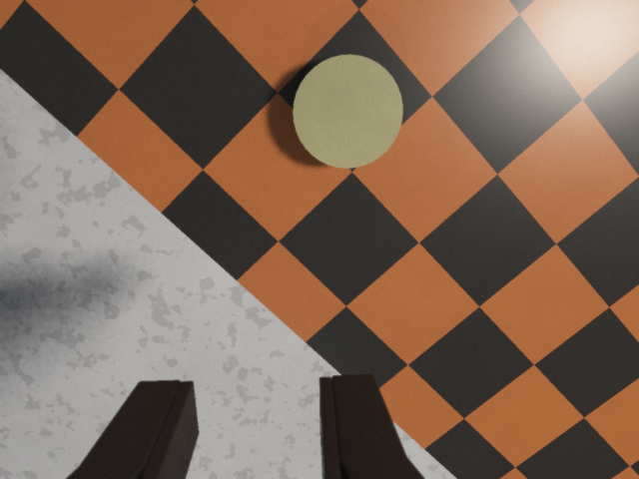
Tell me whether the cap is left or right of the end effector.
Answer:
right
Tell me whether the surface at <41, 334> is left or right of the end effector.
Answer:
left
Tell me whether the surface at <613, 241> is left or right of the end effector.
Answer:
right
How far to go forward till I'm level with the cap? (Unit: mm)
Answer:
approx. 106 mm
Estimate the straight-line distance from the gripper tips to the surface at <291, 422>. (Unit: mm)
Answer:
approx. 160 mm
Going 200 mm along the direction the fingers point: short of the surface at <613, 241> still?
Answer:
no
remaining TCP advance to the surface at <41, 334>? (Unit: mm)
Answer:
approx. 122 mm
